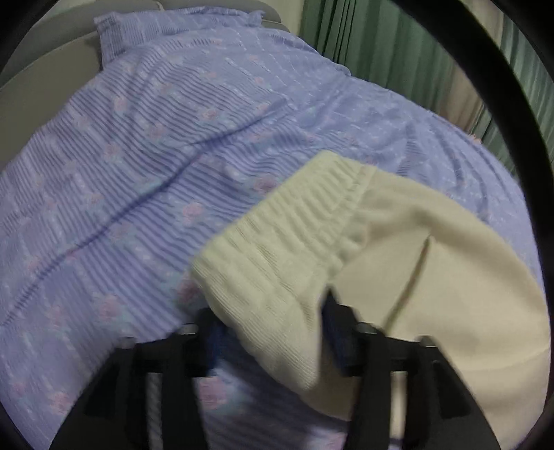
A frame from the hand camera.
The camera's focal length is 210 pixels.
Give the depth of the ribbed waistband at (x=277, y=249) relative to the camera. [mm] 96 mm
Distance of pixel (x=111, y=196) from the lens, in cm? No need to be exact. 16 cm
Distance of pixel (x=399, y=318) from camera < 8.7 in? yes
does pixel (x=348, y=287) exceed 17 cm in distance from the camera no
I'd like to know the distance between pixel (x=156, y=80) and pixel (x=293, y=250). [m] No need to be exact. 0.28 m
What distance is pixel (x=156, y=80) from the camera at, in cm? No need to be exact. 19 cm
